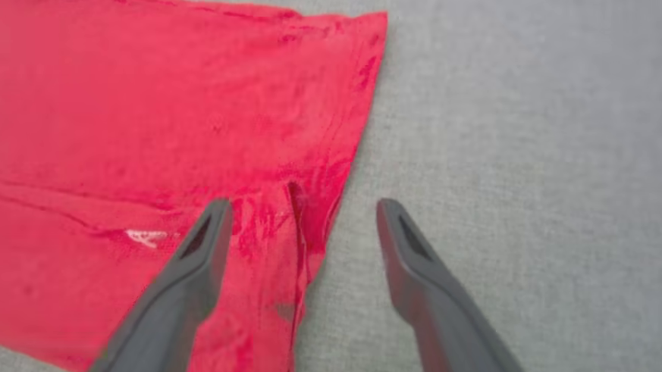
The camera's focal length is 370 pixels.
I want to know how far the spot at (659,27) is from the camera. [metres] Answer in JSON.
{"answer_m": 0.250}
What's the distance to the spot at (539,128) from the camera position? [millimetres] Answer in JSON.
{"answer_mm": 206}
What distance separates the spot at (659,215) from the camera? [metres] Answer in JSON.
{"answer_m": 0.187}
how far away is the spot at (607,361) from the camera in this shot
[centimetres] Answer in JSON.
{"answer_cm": 16.0}
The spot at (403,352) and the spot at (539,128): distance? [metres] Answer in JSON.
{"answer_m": 0.138}
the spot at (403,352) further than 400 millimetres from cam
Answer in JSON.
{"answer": false}
